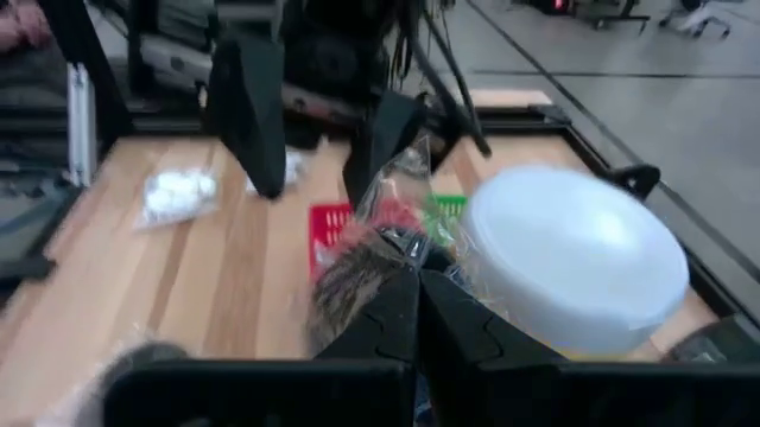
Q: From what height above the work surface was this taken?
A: 340 mm.
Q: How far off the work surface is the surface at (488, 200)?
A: 213 mm.
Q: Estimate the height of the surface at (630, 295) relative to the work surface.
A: 214 mm.
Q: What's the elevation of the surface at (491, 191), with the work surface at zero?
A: 213 mm.
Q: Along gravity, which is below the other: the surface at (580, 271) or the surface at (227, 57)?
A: The surface at (580, 271).
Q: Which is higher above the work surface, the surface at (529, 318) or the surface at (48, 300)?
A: The surface at (529, 318).
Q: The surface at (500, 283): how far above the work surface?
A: 206 mm.
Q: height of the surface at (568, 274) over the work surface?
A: 214 mm.
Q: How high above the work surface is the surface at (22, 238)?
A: 0 mm.
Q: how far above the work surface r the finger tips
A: 253 mm.
